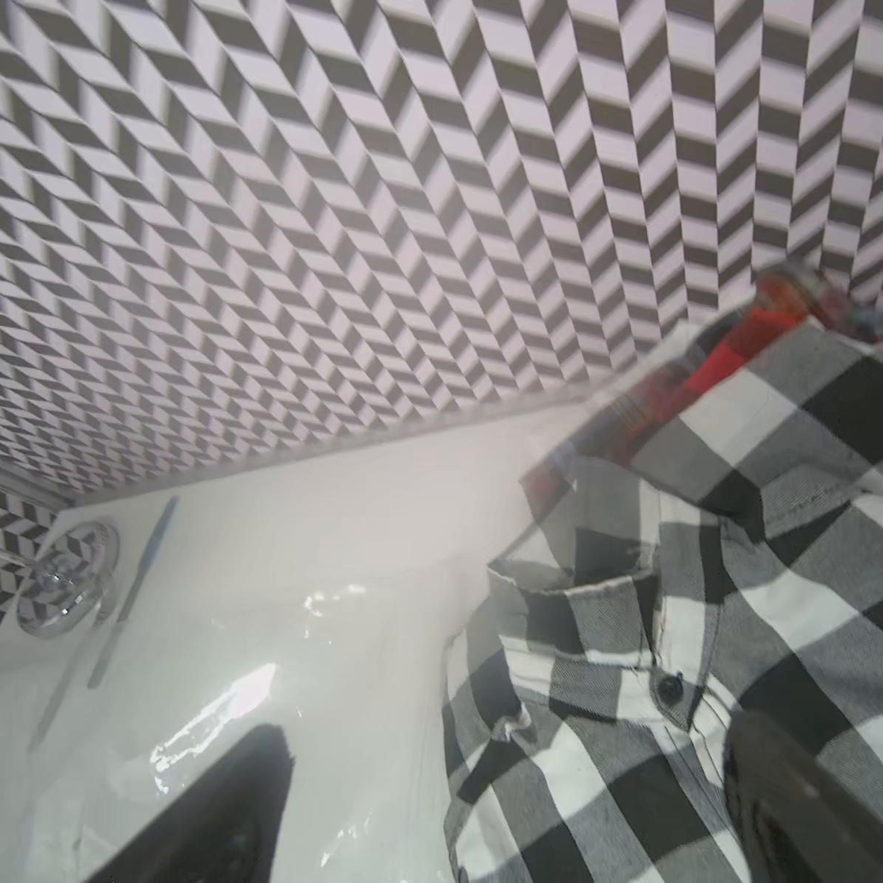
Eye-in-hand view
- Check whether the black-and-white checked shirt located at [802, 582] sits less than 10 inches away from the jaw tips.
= Yes
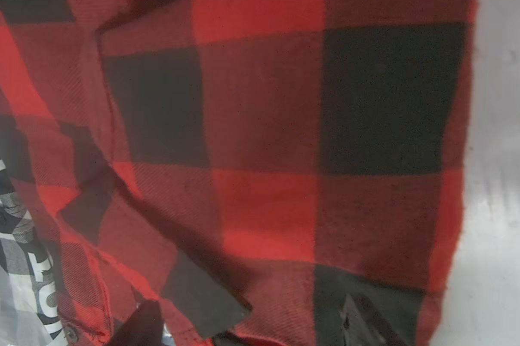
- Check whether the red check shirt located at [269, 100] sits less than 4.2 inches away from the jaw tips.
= Yes
